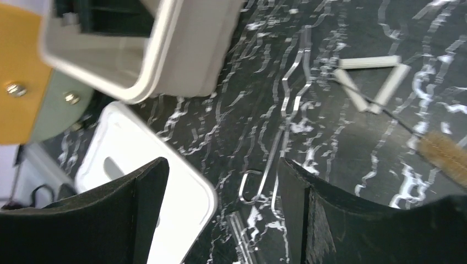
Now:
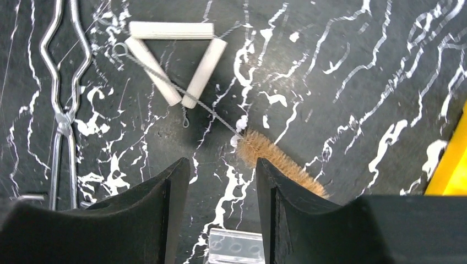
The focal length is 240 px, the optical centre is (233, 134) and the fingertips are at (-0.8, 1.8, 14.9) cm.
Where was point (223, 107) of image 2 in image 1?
[403, 115]
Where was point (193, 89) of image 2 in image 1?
[379, 98]
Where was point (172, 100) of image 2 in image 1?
[361, 107]
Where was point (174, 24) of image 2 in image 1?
[369, 58]
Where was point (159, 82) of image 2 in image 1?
[354, 94]
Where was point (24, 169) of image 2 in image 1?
[253, 153]
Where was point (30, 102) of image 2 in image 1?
[267, 111]
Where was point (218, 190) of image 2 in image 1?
[394, 187]
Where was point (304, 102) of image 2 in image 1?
out of view
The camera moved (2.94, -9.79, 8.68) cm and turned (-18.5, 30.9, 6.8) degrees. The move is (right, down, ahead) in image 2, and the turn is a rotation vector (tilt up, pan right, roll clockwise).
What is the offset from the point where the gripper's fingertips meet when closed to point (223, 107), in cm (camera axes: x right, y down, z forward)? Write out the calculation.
Same point in image 1: (403, 115)
Lens distortion: small
Without the rotation = (403, 115) rotated by (18.5, -30.9, -6.8) degrees = (250, 31)
Disparity in y = 31 − 107 = -76 px
Pixels from centre = 31 − 134 = -103 px
Depth = (focal length × move down − pixels from centre × move ahead) / disparity = (240 × (-9.79) − (-103) × 8.68) / (-76) = (-2349.6 − (-894.04)) / (-76) = -1455.56 / (-76) = 19.2 cm
Right of the camera = (x − centre x) × depth / focal length = (223 − 233) × 19.2 / 240 = -0.8 cm
Down from the camera = (y − centre y) × depth / focal length = (107 − 134) × 19.2 / 240 = -2.2 cm
Offset = (right, down, depth) − fingertips = (-0.8, -2.2, 19.2) − (-0.8, 1.8, 14.9) = (0.0, -4.0, 4.3) cm
Between the fingers? no
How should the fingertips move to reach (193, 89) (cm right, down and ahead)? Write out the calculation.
Same point in image 1: (379, 98)
Lens distortion: small
Without the rotation = (379, 98) rotated by (18.5, -30.9, -6.8) degrees = (231, 13)
Disparity in y = 13 − 89 = -76 px
Pixels from centre = 13 − 134 = -121 px
Depth = (focal length × move down − pixels from centre × move ahead) / disparity = (240 × (-9.79) − (-121) × 8.68) / (-76) = (-2349.6 − (-1050.28)) / (-76) = -1299.32 / (-76) = 17.1 cm
Right of the camera = (x − centre x) × depth / focal length = (193 − 233) × 17.1 / 240 = -2.9 cm
Down from the camera = (y − centre y) × depth / focal length = (89 − 134) × 17.1 / 240 = -3.2 cm
Offset = (right, down, depth) − fingertips = (-2.9, -3.2, 17.1) − (-0.8, 1.8, 14.9) = (-2.1, -5.0, 2.2) cm
Between the fingers? no
